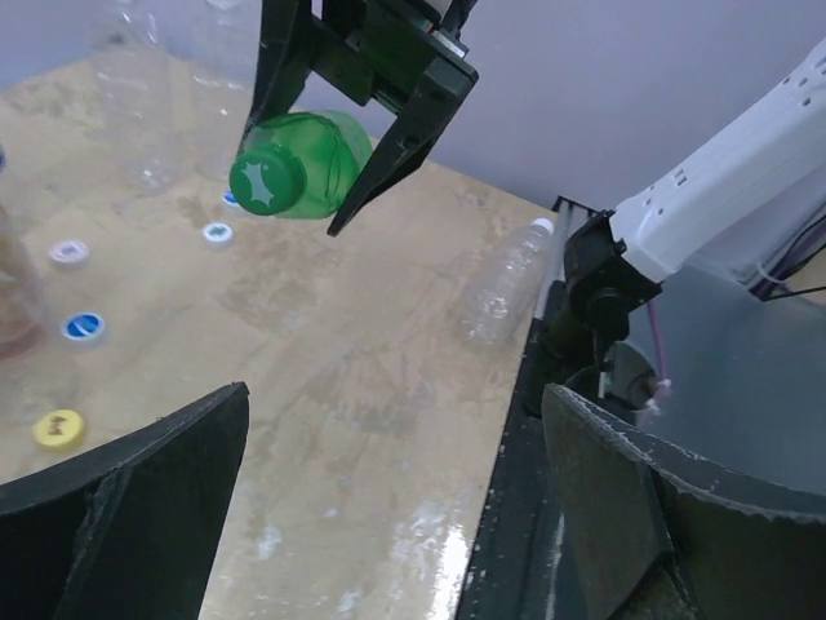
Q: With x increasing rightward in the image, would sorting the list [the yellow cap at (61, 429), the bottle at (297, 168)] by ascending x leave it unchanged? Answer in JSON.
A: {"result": "yes"}
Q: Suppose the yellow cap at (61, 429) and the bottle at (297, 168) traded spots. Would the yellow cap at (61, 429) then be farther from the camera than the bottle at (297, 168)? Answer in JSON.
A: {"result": "no"}
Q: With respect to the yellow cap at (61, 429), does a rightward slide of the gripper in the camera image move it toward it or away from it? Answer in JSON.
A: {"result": "away from it"}
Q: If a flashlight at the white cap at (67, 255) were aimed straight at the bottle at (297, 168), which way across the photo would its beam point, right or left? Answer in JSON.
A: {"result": "right"}
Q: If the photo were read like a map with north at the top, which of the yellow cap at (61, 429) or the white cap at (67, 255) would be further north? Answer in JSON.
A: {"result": "the white cap"}
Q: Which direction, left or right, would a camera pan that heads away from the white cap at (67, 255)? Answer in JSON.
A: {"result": "right"}
